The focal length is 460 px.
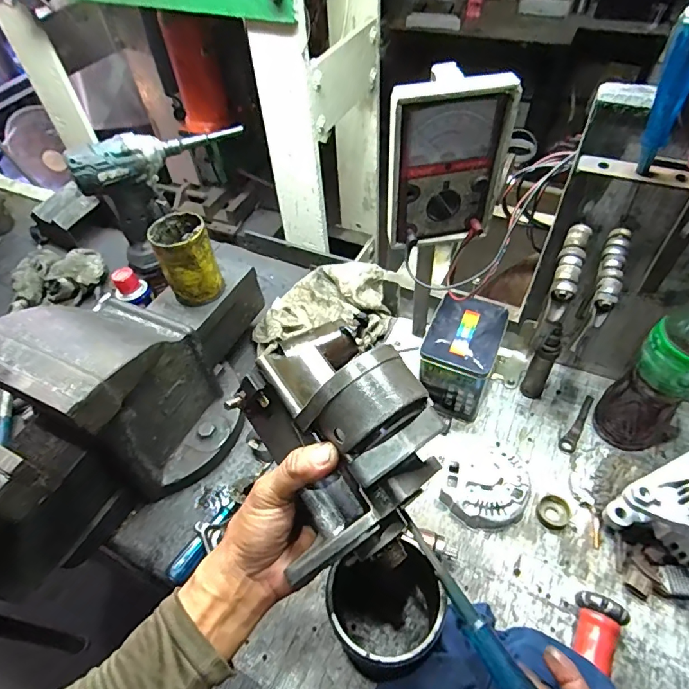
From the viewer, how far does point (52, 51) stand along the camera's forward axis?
1011 mm

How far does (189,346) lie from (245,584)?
35.3cm

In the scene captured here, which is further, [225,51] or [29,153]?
[29,153]

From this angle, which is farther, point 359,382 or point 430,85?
point 430,85

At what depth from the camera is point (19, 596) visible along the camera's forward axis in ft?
1.714

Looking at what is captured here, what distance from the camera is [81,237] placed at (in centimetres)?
98.8

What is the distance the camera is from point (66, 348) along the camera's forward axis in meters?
0.502

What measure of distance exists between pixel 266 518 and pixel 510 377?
507 millimetres

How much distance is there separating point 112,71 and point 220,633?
1.633 meters

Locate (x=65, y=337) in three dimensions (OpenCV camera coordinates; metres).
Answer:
(-0.314, -0.008, 0.517)

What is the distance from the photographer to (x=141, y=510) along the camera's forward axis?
0.644 metres

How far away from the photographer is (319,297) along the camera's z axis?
2.834 feet

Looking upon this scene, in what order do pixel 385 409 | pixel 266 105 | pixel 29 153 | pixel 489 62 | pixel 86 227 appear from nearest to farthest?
pixel 385 409 → pixel 266 105 → pixel 86 227 → pixel 29 153 → pixel 489 62

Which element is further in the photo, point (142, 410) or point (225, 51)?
point (225, 51)

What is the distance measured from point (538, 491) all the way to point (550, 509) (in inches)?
0.98

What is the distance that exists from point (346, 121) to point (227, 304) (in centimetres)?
67.0

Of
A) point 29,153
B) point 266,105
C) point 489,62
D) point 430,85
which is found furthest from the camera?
point 489,62

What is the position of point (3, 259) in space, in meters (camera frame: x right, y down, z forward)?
(-0.764, -0.191, 1.030)

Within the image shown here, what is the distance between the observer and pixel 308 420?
0.320m

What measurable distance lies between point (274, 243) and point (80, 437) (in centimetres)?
54.2

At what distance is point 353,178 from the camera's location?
1.261 metres

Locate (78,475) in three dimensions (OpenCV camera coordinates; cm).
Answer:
(-31.4, 15.5, 54.1)

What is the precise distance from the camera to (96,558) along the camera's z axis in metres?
1.403
